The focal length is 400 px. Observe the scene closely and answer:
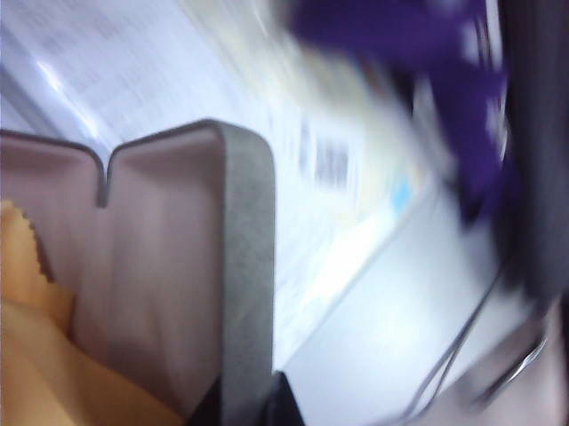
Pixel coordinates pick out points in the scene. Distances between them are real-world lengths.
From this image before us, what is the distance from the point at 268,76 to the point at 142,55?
75 millimetres

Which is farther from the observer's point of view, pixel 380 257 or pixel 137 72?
pixel 380 257

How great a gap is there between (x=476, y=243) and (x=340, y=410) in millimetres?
193

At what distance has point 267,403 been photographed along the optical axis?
8.1 cm

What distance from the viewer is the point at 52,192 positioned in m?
0.14

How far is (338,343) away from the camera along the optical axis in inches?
11.39

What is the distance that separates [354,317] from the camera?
0.30 meters

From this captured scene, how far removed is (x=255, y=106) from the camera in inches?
9.81

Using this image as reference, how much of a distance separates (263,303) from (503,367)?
5.672 feet

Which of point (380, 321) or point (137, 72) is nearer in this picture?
point (137, 72)

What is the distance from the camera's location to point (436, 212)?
0.34m

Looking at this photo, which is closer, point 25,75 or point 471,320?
point 25,75

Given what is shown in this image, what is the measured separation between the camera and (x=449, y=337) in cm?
34.9

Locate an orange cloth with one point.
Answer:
(53, 356)

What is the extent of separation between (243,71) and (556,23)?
0.25m

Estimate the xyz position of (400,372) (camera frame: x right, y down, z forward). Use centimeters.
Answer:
(8.5, 12.5, 31.9)

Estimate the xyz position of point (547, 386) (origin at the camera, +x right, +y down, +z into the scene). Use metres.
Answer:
(0.981, 0.666, 1.554)

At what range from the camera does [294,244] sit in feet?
0.87
